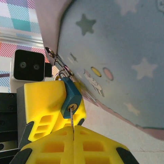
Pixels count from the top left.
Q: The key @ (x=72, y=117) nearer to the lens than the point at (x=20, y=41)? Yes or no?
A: Yes
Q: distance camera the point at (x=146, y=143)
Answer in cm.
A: 18.4cm
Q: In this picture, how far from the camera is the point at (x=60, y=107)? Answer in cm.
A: 10.4cm
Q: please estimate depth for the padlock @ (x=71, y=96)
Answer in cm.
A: 9.9cm
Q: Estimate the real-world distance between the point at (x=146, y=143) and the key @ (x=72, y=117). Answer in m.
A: 0.134m
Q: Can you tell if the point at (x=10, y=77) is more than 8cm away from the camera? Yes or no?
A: Yes
